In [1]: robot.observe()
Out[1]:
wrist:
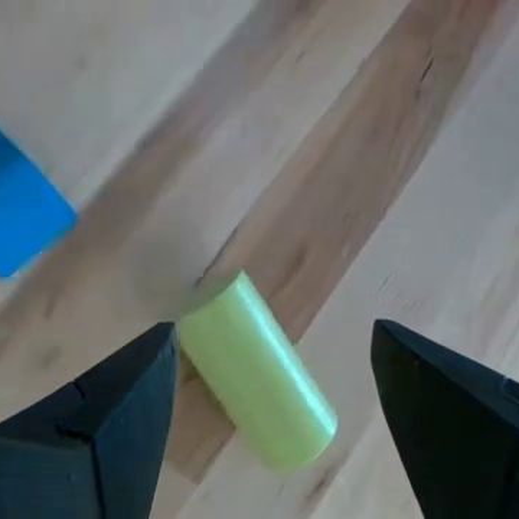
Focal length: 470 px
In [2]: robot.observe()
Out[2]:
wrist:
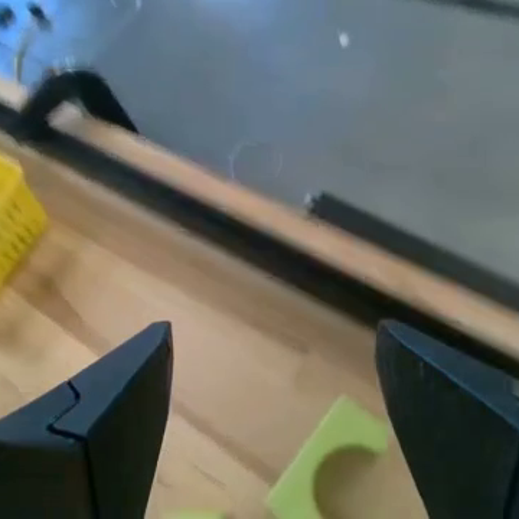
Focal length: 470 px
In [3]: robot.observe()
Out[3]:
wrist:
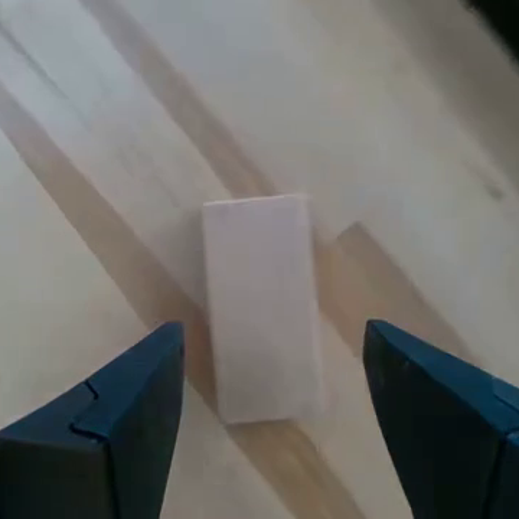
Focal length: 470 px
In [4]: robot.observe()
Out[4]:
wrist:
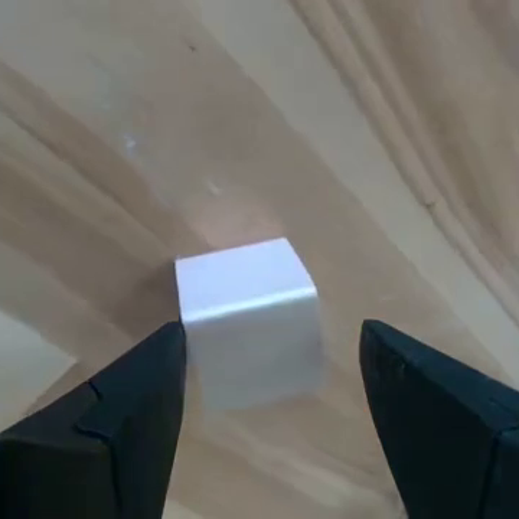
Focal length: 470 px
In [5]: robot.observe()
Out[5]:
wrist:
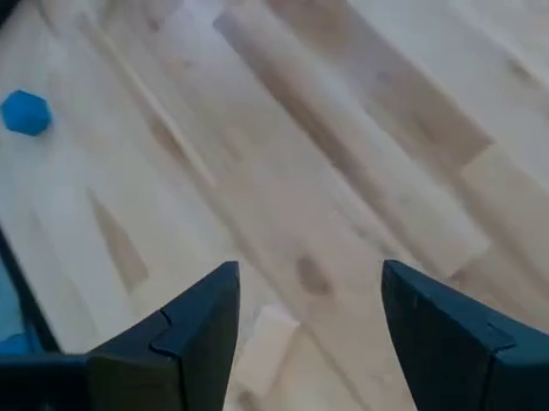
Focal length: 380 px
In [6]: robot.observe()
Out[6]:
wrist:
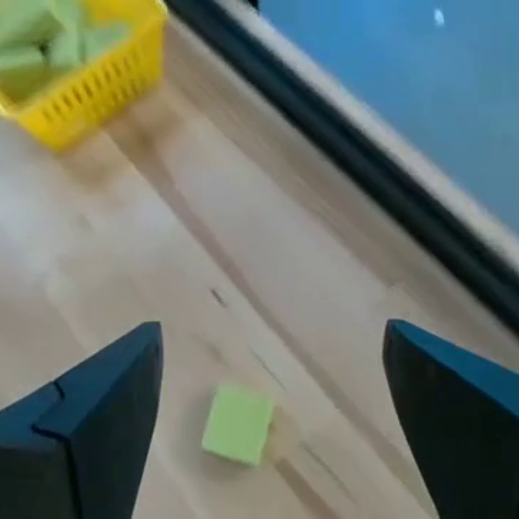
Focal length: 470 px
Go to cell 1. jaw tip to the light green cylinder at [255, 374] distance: 3.8 centimeters.
